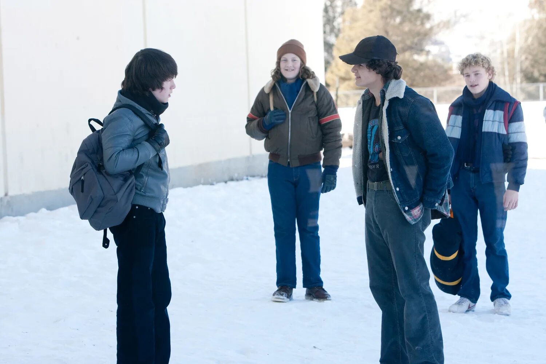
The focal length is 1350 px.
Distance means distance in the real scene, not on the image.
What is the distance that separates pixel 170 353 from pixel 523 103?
35.2 metres

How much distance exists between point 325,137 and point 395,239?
4.05 metres

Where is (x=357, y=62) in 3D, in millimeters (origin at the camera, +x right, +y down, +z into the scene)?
(435, -613, 6961)

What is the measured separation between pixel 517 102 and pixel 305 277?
2.31 metres

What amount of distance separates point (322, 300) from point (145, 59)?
15.1 feet

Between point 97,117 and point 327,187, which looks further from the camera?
point 97,117

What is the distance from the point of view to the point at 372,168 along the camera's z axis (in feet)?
23.6

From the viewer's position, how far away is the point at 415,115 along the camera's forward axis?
6.72 metres

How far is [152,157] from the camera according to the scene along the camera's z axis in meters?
6.74

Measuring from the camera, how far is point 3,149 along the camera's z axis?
647 inches

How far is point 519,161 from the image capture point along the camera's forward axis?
32.0 feet

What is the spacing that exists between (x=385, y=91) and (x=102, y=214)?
5.33 ft

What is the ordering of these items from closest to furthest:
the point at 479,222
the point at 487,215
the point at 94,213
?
1. the point at 94,213
2. the point at 487,215
3. the point at 479,222

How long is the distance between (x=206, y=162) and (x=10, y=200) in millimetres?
7426

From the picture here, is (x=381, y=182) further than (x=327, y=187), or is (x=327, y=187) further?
(x=327, y=187)

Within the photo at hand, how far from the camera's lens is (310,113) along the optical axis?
10.7 meters

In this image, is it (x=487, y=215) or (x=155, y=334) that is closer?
(x=155, y=334)

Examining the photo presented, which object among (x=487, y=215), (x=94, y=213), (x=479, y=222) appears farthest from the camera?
(x=479, y=222)

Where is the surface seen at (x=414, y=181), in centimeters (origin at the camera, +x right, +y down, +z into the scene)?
(71, 0, 679)

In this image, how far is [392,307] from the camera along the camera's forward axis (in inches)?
286

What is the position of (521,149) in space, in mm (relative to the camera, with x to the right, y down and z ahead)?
(1790, -234, 9742)

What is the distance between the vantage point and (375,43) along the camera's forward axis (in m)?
6.91

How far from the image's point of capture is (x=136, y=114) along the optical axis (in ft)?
21.7
